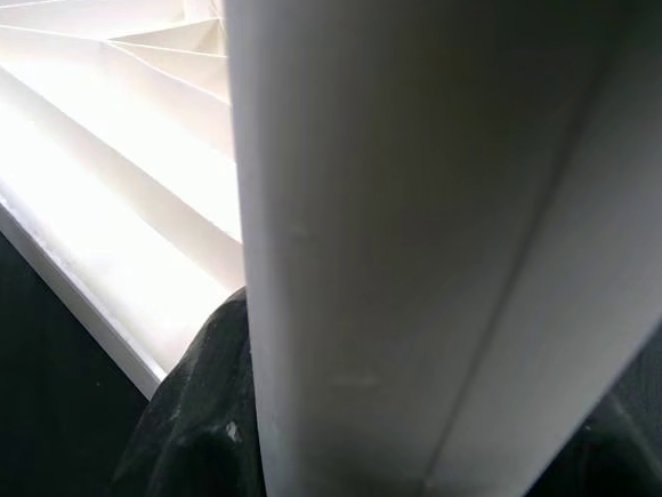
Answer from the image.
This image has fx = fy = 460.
- camera depth of the spot at pixel (194,350): 6.8 cm
- camera depth of the spot at pixel (655,193): 4.9 cm
- the spot at pixel (596,137) range from camera: 4.5 cm
- viewer distance to the spot at pixel (559,191): 4.7 cm
